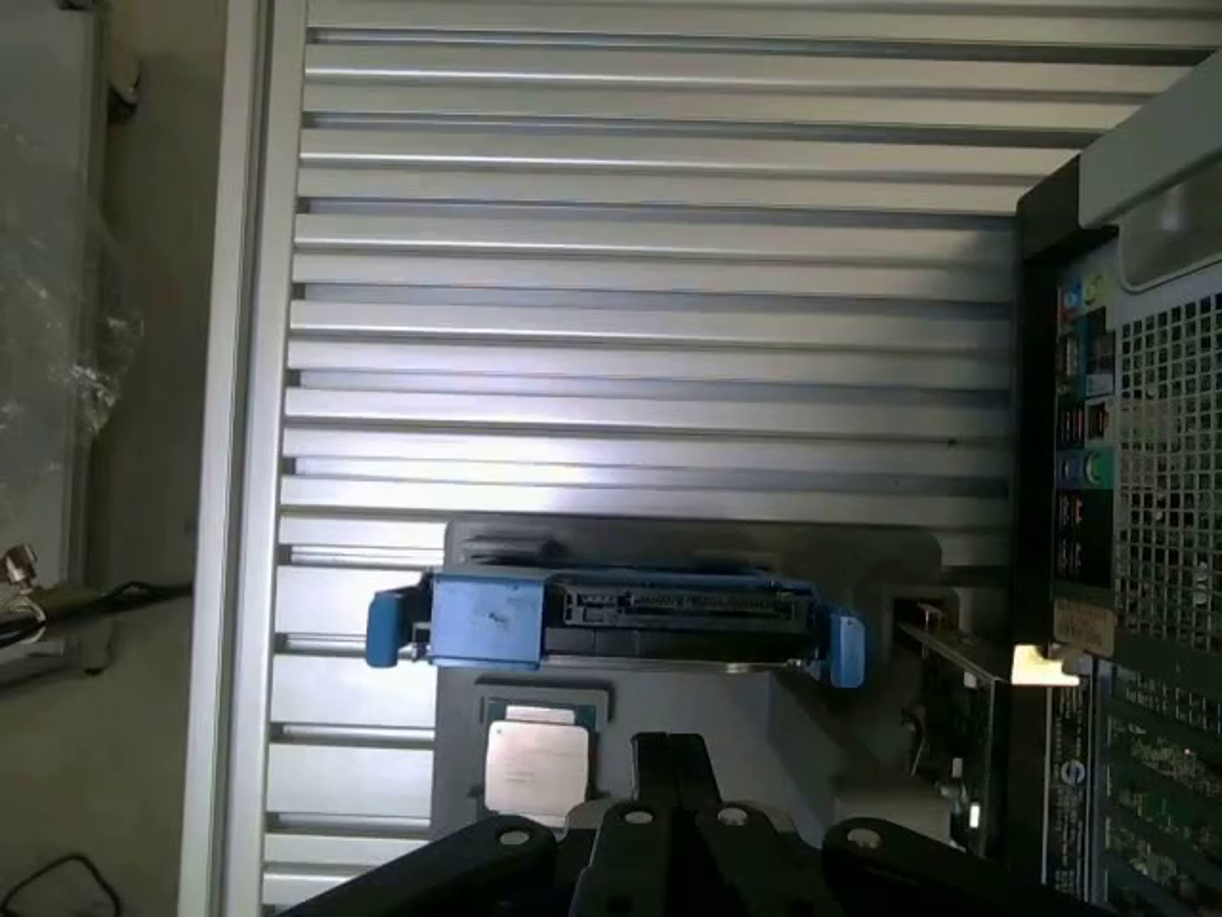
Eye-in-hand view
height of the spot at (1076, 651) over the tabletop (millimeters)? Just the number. 28
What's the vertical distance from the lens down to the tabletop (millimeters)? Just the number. 330
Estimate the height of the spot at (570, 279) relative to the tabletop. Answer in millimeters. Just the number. 0
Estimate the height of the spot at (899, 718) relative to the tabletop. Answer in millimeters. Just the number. 28
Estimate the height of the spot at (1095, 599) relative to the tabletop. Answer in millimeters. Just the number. 43
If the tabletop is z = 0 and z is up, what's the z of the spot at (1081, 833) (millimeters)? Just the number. 17
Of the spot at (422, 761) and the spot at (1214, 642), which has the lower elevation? spot at (422, 761)
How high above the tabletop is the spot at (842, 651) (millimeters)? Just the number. 161
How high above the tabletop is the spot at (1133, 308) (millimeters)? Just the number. 64
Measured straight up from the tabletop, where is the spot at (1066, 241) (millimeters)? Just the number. 42
